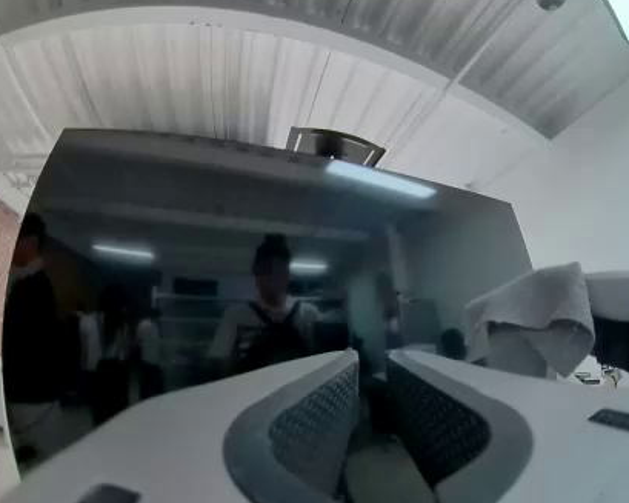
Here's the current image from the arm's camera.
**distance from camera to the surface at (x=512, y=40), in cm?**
Approximately 87.2 cm.

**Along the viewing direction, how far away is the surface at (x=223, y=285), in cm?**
Approximately 34.9 cm.

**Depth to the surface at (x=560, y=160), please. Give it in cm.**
Approximately 139.8 cm.

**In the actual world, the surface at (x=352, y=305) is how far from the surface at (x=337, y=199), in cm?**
Approximately 20.7 cm.

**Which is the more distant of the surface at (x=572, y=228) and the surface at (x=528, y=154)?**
The surface at (x=528, y=154).

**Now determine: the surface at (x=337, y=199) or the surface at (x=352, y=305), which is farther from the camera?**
The surface at (x=337, y=199).

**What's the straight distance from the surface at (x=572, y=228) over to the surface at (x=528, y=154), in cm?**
Approximately 102.6 cm.

